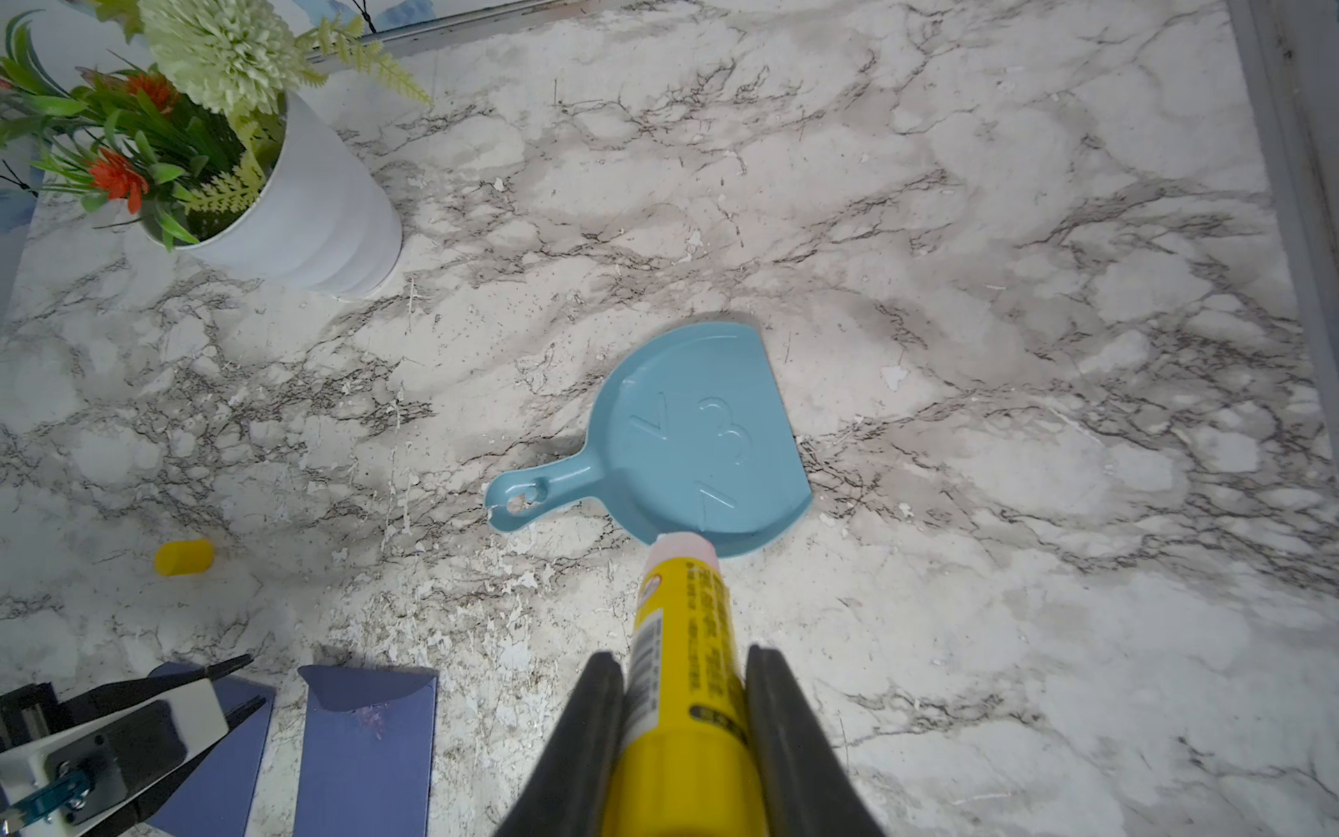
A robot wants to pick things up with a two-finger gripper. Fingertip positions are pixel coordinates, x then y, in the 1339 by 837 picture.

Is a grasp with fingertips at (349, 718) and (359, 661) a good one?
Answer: Yes

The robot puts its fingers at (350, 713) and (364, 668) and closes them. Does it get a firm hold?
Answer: Yes

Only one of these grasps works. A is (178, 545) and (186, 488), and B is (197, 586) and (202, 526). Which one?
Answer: B

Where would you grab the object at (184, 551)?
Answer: [[189, 587], [197, 527]]

